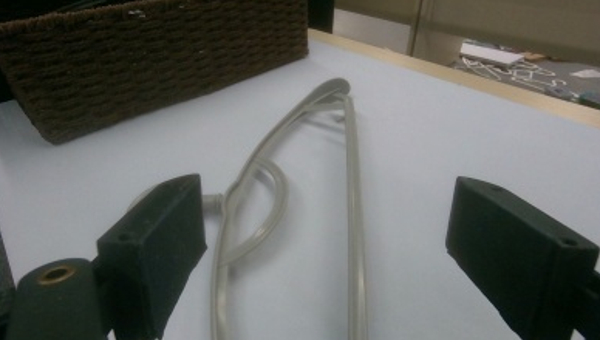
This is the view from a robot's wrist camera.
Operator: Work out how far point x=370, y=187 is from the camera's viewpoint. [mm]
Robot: Approximately 293 millimeters.
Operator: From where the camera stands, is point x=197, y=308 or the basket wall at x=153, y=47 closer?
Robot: Point x=197, y=308 is closest.
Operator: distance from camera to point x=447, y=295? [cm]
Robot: The depth is 21.3 centimeters.
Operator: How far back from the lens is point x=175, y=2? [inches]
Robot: Point x=175, y=2 sits about 14.4 inches away.
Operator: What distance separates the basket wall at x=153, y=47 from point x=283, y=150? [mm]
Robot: That's roughly 190 millimeters.
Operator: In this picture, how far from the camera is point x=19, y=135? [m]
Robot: It's roughly 0.365 meters from the lens.
